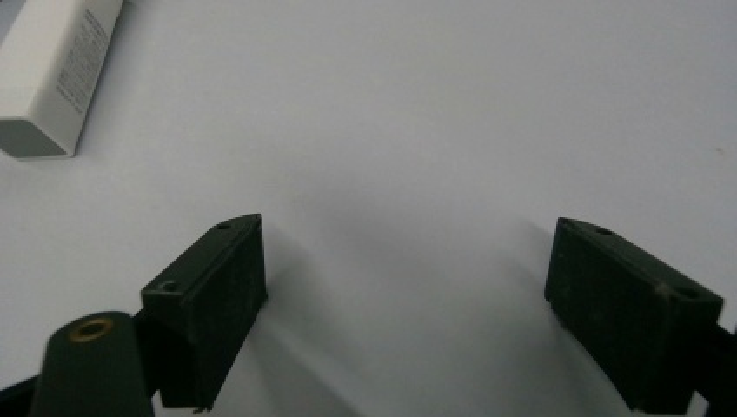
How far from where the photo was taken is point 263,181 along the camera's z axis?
118 mm

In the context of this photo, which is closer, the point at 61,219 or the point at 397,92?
the point at 61,219

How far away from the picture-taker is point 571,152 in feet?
0.410

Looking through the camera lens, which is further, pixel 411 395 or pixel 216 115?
pixel 216 115

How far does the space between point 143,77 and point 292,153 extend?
0.069 meters

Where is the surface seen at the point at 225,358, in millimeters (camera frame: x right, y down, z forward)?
(-26, 28, 70)

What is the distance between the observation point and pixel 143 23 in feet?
0.512

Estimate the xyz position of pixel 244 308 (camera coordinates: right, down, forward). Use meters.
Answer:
(-0.025, 0.021, 0.077)

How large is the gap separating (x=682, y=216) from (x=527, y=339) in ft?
0.213

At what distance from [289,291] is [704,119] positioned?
0.153 m

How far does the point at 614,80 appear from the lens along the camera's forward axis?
0.465ft

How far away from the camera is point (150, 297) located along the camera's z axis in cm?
5.7

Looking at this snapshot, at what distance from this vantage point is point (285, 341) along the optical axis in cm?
9.5

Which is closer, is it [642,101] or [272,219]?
[272,219]

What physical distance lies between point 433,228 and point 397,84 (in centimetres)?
6.0

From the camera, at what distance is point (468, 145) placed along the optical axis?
126 millimetres

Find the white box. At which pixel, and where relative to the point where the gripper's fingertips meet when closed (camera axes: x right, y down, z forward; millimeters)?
(56,73), offset (-105, -48, 3)

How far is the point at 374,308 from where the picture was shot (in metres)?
0.099
